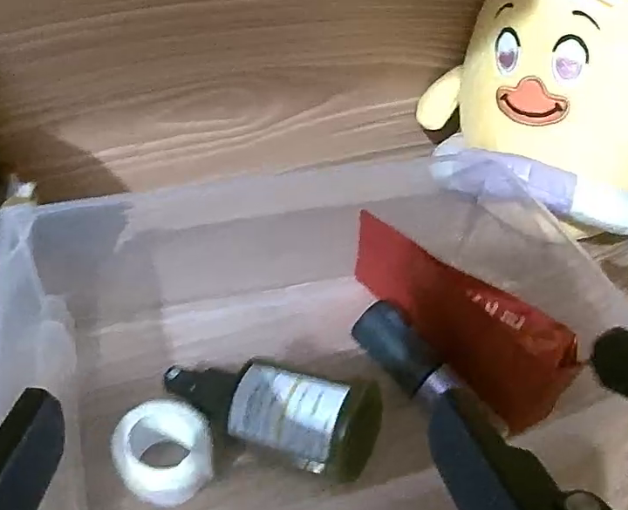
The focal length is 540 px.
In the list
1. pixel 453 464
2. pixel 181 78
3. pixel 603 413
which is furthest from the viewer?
pixel 181 78

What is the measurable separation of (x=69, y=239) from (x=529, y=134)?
0.847ft

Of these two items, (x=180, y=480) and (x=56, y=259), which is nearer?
(x=180, y=480)

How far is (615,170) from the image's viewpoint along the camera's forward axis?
0.912 feet

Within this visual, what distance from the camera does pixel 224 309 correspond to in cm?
28.5

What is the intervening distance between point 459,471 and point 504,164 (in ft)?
0.752

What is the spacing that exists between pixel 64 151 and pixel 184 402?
0.179 meters

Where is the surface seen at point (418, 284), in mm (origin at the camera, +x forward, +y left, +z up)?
(267, -53, -15)

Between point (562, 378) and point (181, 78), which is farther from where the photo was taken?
point (181, 78)

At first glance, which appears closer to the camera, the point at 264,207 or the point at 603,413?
the point at 603,413

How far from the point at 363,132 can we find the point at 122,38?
192 mm

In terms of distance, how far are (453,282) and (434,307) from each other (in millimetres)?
21

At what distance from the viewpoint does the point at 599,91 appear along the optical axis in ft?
0.876

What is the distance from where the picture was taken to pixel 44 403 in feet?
0.319

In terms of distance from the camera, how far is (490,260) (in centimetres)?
30.3

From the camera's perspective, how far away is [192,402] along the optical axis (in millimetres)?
217

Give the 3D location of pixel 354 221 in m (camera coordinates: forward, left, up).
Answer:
(0.285, -0.022, 0.018)

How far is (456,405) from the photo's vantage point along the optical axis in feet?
0.352

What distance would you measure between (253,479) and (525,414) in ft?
0.413

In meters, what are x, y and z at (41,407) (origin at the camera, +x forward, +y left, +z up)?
(0.095, 0.054, -0.031)

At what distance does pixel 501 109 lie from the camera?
310mm

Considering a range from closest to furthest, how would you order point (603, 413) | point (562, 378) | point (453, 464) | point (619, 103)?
point (453, 464), point (603, 413), point (562, 378), point (619, 103)

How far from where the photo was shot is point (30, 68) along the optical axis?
0.257 meters
